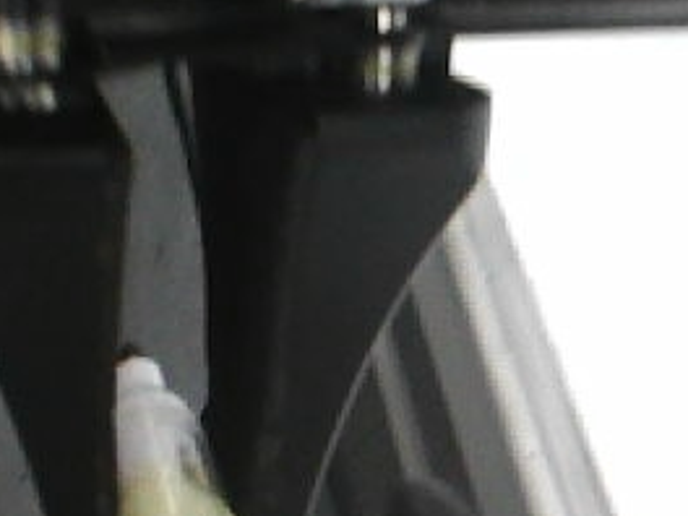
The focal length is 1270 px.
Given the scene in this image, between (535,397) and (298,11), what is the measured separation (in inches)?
8.76

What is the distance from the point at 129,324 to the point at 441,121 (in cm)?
6.1

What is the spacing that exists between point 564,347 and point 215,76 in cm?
22.1

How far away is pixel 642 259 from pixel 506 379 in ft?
0.164

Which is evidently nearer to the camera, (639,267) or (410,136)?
(410,136)

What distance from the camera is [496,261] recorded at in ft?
1.217

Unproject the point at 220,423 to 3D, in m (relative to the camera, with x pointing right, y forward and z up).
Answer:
(-0.016, 0.163, -0.021)

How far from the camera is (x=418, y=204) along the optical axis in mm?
154

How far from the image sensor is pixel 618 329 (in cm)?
35.4

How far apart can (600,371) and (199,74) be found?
8.69 inches

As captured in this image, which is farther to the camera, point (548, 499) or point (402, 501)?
point (548, 499)

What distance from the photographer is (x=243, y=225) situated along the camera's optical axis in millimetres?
157

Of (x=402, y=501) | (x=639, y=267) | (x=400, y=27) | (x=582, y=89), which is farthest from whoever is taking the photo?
(x=582, y=89)

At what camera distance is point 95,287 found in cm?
13.5

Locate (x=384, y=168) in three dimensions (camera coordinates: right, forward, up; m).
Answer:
(0.005, 0.153, 0.011)

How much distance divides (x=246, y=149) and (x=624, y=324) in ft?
0.724

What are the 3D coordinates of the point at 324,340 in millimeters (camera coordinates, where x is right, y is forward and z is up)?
(-2, 161, -10)

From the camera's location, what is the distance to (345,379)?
16.2 cm

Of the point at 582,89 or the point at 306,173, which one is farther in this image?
the point at 582,89

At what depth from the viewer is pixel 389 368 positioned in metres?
0.491

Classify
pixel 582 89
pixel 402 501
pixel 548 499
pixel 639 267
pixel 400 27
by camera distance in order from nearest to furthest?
pixel 402 501, pixel 400 27, pixel 548 499, pixel 639 267, pixel 582 89

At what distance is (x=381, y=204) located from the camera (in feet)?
0.508

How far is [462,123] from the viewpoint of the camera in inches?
5.97
